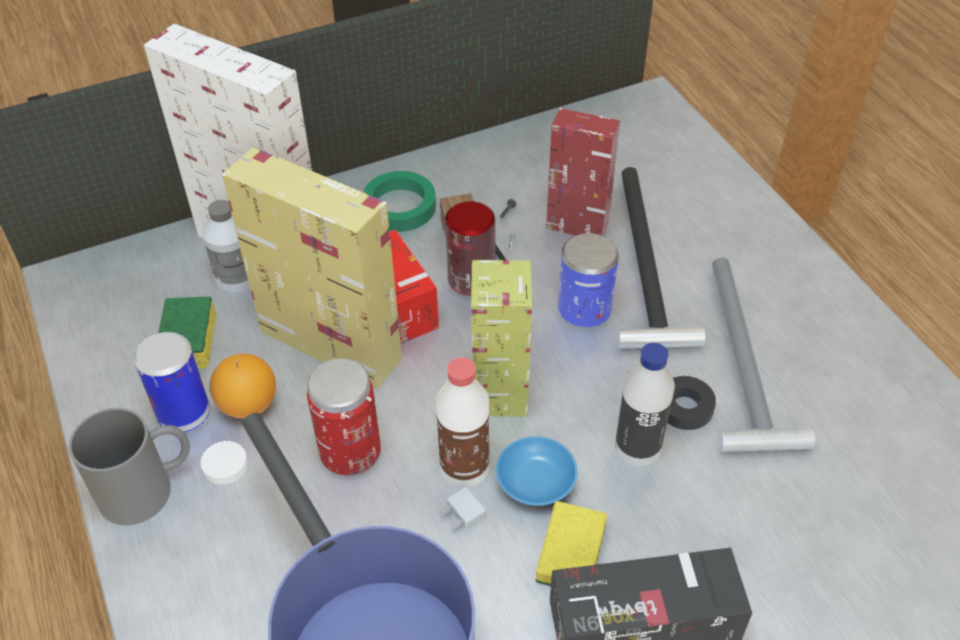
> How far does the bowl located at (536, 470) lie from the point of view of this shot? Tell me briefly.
Roughly 1.27m.
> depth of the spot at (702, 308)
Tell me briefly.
Looks like 1.44m.
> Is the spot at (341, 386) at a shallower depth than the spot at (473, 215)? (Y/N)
Y.
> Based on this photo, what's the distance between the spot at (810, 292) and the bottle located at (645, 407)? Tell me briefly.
Around 0.41m.
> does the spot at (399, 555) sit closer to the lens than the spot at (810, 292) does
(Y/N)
Y.
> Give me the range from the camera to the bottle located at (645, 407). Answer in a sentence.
Its depth is about 1.19m.
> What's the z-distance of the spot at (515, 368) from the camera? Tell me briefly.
Depth: 1.25m.
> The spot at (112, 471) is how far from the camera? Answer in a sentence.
Its depth is about 1.14m.
